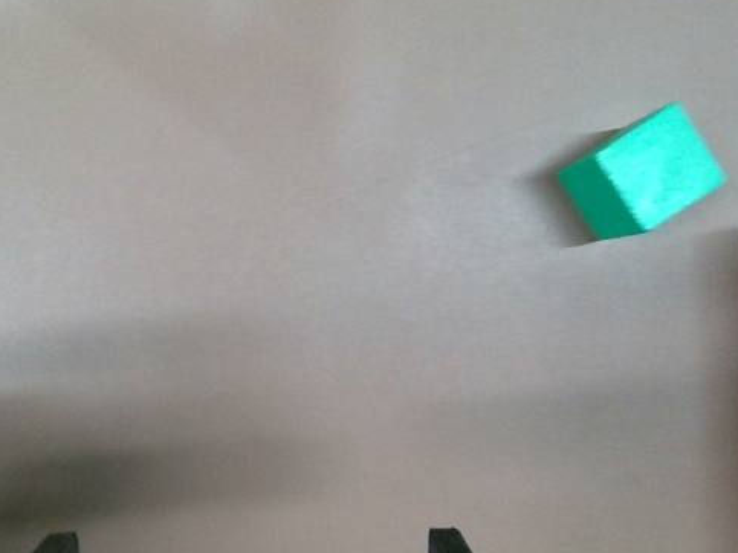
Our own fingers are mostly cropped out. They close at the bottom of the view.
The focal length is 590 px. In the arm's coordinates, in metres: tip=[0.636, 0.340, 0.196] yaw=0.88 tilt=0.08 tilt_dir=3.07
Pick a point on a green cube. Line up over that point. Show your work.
Green cube: pixel (654, 168)
Going straight down, the gripper lands at: (289, 406)
Error right in the picture ≈ 0.191 m
Error up in the picture ≈ 0.128 m
Picture right, in the arm's axes = (cos(yaw), sin(yaw)) = (cos(0.88), sin(0.88)) = (0.637, 0.771)
Picture up, in the arm's axes = (-sin(yaw), cos(yaw)) = (-0.771, 0.637)
Move = error right * picture right + error up * picture up = 0.191 * (0.637, 0.771) + 0.128 * (-0.771, 0.637) = (0.023, 0.229) m
Target = tip + move = (0.636, 0.340) + (0.023, 0.229) = (0.659, 0.569) m
Length of the move = sqrt(0.023^2 + 0.229^2) = 0.230 m
Lined up already (within 0.02 m)? 0.230 >= 0.02, so no
